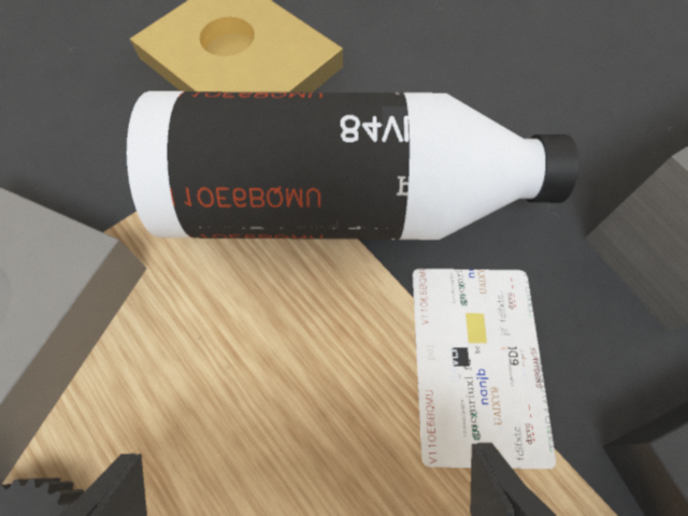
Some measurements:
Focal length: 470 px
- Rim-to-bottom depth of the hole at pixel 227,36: 0.5 in
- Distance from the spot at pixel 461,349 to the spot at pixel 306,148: 4.3 in
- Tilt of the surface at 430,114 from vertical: 84°
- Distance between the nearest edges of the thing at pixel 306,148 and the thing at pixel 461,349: 0.6 in
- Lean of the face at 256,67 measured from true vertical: 90°
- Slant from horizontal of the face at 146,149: 22°
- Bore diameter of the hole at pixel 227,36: 1.2 in
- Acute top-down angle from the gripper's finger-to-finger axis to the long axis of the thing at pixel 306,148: 2°
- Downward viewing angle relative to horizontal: 66°
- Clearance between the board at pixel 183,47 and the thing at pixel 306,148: 0.3 in
